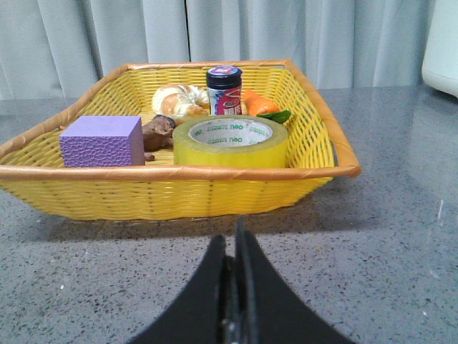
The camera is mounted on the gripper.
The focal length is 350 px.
### If you cut the picture in two and binned the half with the purple block at (101, 141), which half, left or right, did you bin?
Left

### Which direction, left or right, must x grow across the image so that the purple block at (101, 141) gets a larger x than the bread roll at (179, 100)?
Left

### In image coordinates where y increases downward, which object has the smaller y value: the purple block at (101, 141) or the dark can at (224, 89)?
The dark can

